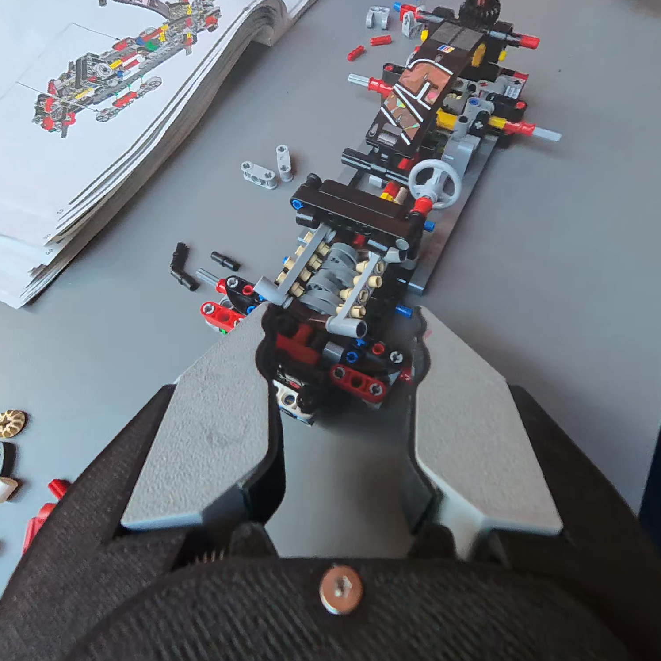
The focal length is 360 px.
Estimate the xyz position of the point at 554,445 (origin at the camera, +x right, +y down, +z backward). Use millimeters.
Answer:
(48, 25, -73)

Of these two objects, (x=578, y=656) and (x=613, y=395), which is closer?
(x=578, y=656)

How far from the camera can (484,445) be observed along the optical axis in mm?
74

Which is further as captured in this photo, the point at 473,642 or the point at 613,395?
the point at 613,395

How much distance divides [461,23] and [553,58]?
0.120 meters

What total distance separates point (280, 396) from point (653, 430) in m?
0.162

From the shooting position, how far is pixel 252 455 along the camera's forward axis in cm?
7.3

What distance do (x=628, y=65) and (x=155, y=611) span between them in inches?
14.98

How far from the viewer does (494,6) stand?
19.2cm

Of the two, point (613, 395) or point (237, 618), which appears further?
point (613, 395)

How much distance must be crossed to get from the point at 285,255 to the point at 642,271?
18.9 cm

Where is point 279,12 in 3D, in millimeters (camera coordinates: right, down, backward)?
(-37, -236, -276)

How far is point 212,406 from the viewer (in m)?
0.086

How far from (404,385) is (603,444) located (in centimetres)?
8.8

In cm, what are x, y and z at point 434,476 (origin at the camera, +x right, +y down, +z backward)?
(2.0, 2.9, -6.7)

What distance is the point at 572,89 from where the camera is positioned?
0.794ft

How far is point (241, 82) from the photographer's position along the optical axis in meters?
0.266

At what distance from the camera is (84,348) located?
0.184m

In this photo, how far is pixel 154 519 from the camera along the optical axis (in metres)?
0.062

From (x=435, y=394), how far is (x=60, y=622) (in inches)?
3.07

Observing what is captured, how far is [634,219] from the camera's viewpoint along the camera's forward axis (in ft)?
0.638
